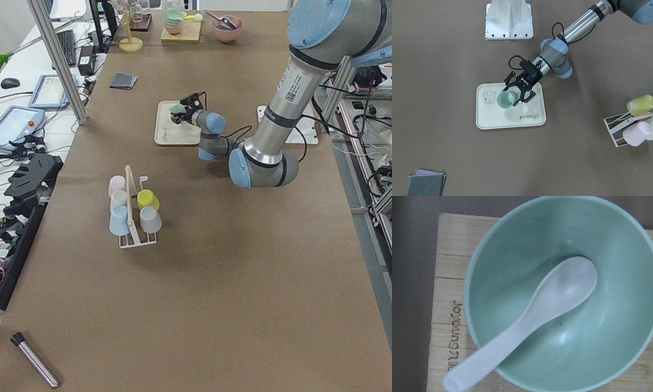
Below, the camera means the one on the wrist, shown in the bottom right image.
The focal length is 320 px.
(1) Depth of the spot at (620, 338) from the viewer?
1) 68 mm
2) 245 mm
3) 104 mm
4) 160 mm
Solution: 2) 245 mm
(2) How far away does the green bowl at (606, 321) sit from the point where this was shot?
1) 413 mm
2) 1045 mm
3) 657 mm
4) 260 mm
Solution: 4) 260 mm
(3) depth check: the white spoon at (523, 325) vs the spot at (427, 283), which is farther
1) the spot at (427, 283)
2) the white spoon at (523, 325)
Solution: 1) the spot at (427, 283)
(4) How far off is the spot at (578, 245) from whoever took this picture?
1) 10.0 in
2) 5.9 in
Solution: 1) 10.0 in
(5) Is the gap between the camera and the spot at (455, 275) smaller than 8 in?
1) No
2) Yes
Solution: 1) No
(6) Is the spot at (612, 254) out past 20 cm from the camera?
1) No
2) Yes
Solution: 2) Yes
